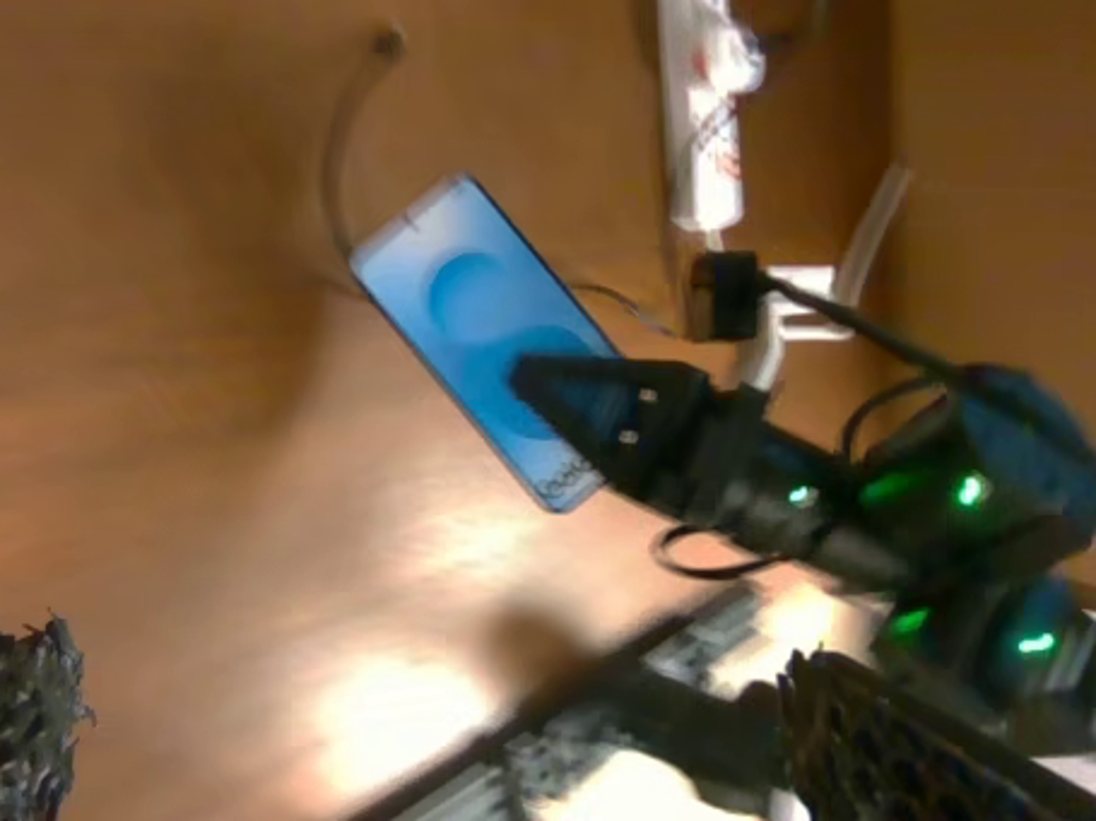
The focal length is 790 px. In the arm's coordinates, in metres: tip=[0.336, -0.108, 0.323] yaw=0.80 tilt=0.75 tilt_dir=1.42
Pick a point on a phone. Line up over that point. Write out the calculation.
Phone: pixel (458, 280)
Where the gripper would land: (7, 447)
Offset right in the picture: about 0.172 m
Offset up in the picture: about 0.080 m
Picture right, in the arm's axes = (cos(yaw), sin(yaw)) = (cos(0.80), sin(0.80)) = (0.697, 0.717)
Picture up, in the arm's axes = (-sin(yaw), cos(yaw)) = (-0.717, 0.697)
Move = offset right * picture right + offset up * picture up = 0.172 * (0.697, 0.717) + 0.080 * (-0.717, 0.697) = (0.063, 0.179) m
Target = tip + move = (0.336, -0.108) + (0.063, 0.179) = (0.399, 0.071) m
Length of the move = sqrt(0.063^2 + 0.179^2) = 0.190 m
Lined up before moving (within 0.02 m)? 0.190 >= 0.02, so no
